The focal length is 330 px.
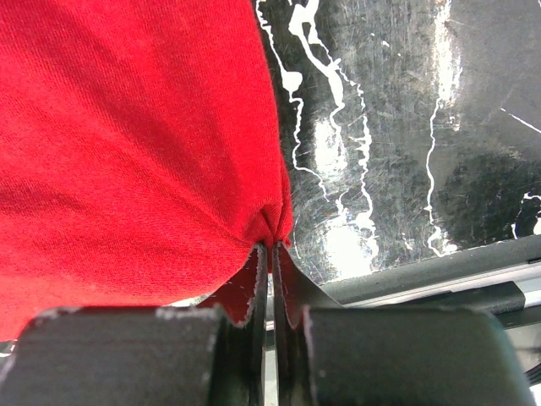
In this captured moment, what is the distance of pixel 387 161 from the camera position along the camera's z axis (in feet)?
0.437

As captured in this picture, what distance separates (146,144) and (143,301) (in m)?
0.076

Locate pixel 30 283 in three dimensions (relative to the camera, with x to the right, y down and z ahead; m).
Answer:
(-0.103, 0.033, 0.138)

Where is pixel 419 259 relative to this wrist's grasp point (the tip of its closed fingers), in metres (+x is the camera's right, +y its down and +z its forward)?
(0.074, 0.007, 0.014)

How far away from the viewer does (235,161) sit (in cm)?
12.1

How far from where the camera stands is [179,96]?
10.9 cm

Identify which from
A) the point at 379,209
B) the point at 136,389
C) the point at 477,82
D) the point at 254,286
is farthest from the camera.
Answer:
the point at 379,209

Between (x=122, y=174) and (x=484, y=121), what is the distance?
0.449ft

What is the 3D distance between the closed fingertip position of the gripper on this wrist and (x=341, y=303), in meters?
0.079

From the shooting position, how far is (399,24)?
0.106m

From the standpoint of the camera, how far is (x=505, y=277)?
0.190m

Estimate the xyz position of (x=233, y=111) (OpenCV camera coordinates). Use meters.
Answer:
(-0.014, -0.032, 0.112)

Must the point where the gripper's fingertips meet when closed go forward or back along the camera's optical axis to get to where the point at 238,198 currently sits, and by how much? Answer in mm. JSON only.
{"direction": "back", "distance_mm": 21}

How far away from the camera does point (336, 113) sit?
0.122 meters

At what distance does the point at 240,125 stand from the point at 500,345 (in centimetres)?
9.8

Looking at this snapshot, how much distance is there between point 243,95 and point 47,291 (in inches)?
4.71

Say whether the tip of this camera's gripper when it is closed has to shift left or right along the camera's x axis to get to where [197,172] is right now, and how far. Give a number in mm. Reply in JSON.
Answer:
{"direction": "left", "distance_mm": 26}

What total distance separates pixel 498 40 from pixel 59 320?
0.460 feet

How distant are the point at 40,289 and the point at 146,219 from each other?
0.199ft

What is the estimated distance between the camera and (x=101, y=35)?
97mm

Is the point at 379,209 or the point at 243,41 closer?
the point at 243,41

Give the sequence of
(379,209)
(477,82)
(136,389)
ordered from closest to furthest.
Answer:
(136,389), (477,82), (379,209)

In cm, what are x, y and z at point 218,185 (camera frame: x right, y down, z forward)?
(-2.1, -0.8, 12.6)

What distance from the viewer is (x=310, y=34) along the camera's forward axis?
0.107 m

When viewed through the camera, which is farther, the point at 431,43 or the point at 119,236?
the point at 119,236

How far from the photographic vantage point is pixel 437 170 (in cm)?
13.6
